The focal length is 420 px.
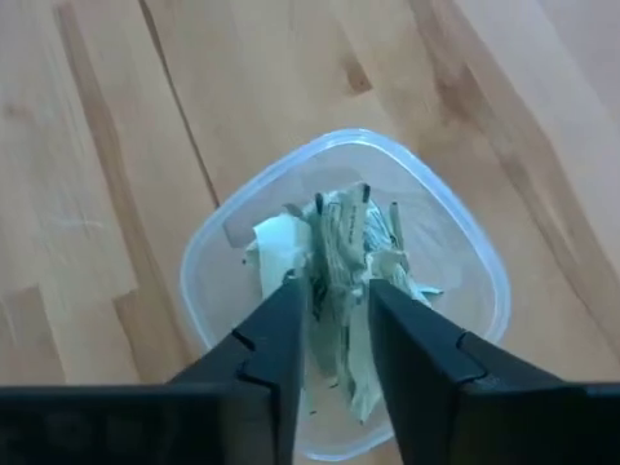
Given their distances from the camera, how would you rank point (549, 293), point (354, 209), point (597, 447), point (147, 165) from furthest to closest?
point (147, 165)
point (549, 293)
point (354, 209)
point (597, 447)

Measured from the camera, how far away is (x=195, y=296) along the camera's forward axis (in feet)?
0.594

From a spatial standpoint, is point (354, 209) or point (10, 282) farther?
point (10, 282)

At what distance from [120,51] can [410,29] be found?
0.141m

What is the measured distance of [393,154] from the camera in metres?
0.186

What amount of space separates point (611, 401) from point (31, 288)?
21.4cm

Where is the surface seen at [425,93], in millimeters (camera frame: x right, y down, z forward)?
(52, -63, 191)

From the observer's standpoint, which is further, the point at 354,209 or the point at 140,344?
the point at 140,344

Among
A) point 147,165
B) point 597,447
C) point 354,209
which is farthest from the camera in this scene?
point 147,165

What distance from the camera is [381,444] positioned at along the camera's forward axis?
0.165 metres

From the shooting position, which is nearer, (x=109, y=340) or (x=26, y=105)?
(x=109, y=340)

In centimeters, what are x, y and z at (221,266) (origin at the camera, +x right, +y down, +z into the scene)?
(-3.9, 1.5, 18.3)

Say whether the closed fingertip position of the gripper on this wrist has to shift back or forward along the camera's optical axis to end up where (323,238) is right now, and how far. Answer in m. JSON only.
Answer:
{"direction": "forward", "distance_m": 0.028}

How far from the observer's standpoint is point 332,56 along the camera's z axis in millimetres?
198

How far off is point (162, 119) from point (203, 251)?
67mm

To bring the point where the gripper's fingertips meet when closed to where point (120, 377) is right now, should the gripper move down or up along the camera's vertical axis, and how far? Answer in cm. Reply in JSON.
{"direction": "down", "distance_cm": 4.4}

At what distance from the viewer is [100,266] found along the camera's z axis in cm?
18.7

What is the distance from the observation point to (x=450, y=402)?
0.064 m

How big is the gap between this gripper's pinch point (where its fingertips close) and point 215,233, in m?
0.093

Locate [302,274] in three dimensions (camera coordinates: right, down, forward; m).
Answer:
(-0.002, 0.013, 0.130)

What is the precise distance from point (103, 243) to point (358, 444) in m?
0.138

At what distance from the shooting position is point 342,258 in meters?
0.133

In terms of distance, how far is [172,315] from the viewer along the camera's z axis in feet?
0.592

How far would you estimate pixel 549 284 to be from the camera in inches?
6.80

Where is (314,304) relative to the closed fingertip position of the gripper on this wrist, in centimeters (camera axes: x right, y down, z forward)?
(-0.8, 0.4, 2.2)

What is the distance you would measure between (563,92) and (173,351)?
0.205m

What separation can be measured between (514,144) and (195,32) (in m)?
0.159
